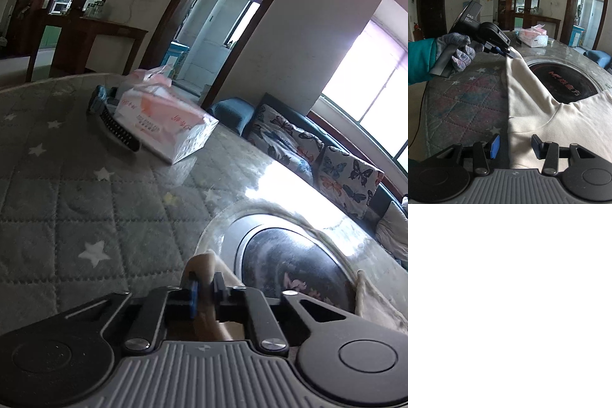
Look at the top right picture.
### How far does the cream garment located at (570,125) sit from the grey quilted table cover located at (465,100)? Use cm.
21.0 cm

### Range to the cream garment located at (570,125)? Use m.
0.186 m

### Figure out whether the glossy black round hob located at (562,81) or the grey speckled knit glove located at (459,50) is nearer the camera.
the grey speckled knit glove

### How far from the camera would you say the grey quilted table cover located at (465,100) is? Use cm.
22.9 cm

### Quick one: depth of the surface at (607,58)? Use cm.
110.4 cm

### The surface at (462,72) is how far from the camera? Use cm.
31.0 cm

